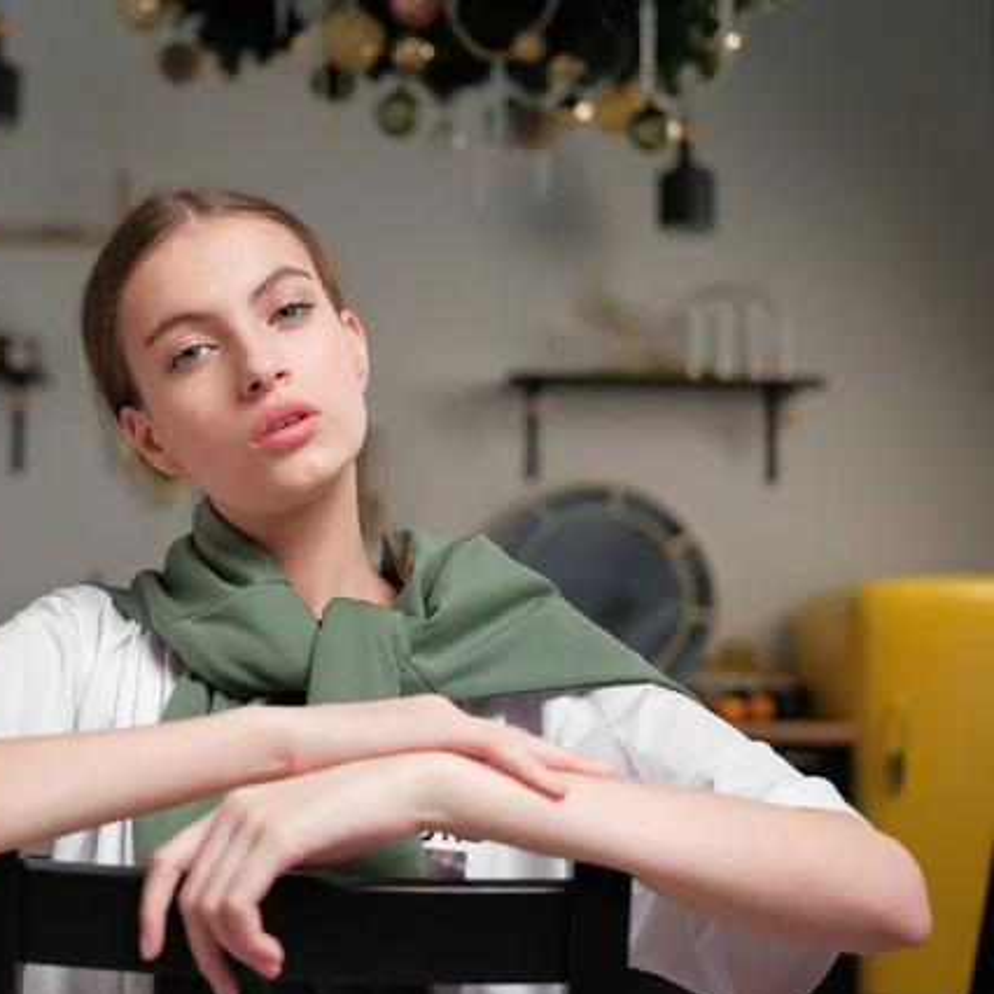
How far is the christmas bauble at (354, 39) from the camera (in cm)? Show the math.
Edges: (355, 6), (355, 73)
Real size ≈ 10.1 cm
Size in pixels = 73 − 6 = 67 px
Focal length ≈ 1710 px
Depth = focal length × real size ÷ size in pixels = 1710 × 10.1 ÷ 67 = 257.8 cm
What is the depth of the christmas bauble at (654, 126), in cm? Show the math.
Edges: (635, 113), (676, 142)
Real size ≈ 8.4 cm
Size in pixels = √((676 − 635)² + (142 − 113)²) = 50 px
Depth = focal length × real size ÷ size in pixels = 1710 × 8.4 ÷ 50 = 287.3 cm
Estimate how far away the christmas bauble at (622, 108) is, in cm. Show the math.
Edges: (619, 85), (619, 133)
Real size ≈ 8.1 cm
Size in pixels = 133 − 85 = 48 px
Depth = focal length × real size ÷ size in pixels = 1710 × 8.1 ÷ 48 = 288.6 cm
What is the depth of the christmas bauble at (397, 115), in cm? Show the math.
Edges: (400, 86), (400, 138)
Real size ≈ 9.1 cm
Size in pixels = 138 − 86 = 52 px
Depth = focal length × real size ÷ size in pixels = 1710 × 9.1 ÷ 52 = 299.2 cm
